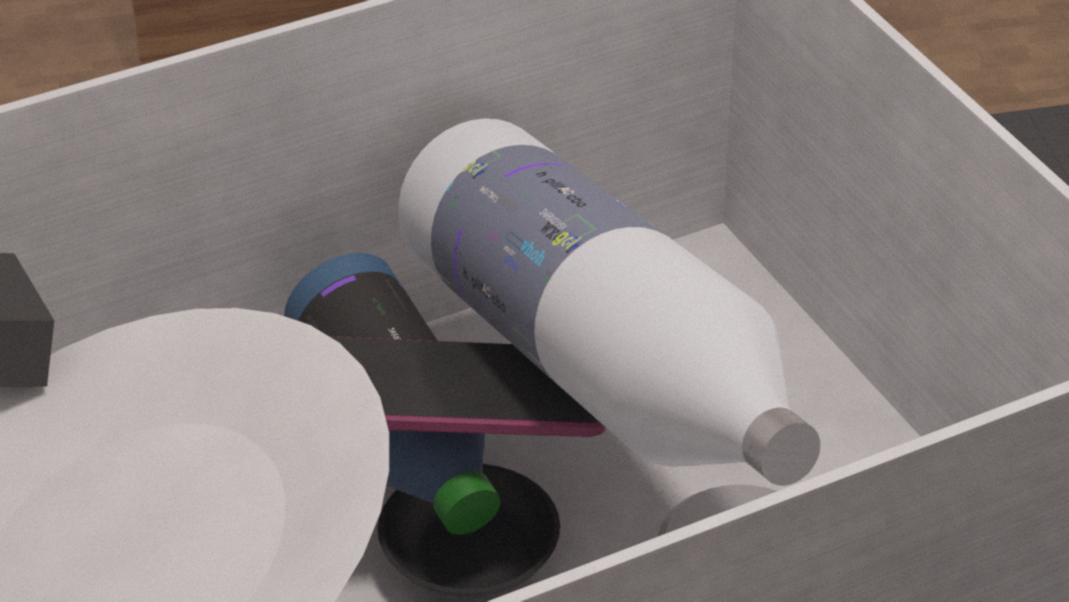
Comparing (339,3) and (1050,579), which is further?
(339,3)

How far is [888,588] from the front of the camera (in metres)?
1.107

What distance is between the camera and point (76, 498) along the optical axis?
1.141m

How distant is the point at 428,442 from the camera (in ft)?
4.174

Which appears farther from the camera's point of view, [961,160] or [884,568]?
[961,160]

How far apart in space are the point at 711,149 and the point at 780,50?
0.105m

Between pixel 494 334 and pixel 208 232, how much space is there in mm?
187

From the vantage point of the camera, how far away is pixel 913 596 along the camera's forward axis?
112.0cm

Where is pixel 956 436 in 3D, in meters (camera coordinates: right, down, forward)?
(0.172, 0.055, 1.066)

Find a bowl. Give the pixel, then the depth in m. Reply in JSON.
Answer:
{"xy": [478, 551], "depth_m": 1.312}

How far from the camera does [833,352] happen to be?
1.433 metres

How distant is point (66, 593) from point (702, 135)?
0.518 metres

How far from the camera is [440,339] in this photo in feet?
4.733

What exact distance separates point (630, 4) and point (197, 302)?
0.277 m

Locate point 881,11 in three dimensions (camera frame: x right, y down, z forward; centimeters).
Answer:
(42.5, -35.4, 319.7)

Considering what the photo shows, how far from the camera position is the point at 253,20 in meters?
2.998

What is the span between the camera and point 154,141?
4.233 ft

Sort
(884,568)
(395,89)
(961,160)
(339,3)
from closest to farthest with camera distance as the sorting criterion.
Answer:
(884,568)
(961,160)
(395,89)
(339,3)
